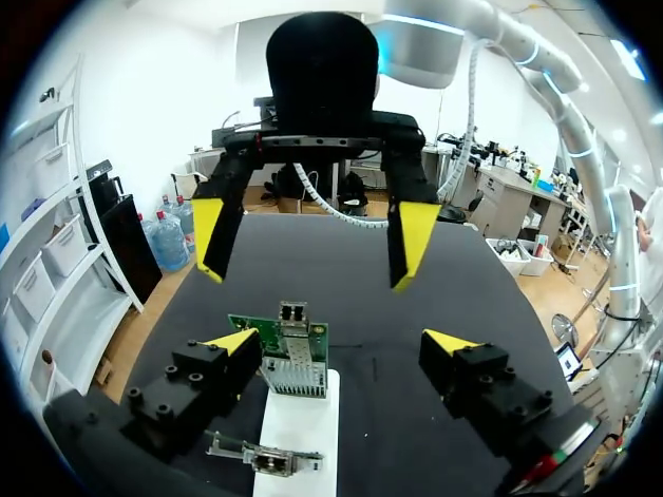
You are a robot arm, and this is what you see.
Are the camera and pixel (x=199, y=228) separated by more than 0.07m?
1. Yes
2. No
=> 1.
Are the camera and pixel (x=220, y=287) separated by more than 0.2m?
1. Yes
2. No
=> 1.
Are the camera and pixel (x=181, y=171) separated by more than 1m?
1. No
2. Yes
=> 2.
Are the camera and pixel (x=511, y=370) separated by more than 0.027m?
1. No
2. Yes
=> 2.
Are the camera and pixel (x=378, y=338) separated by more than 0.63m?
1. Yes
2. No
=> 2.
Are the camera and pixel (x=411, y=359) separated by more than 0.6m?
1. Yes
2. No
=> 2.
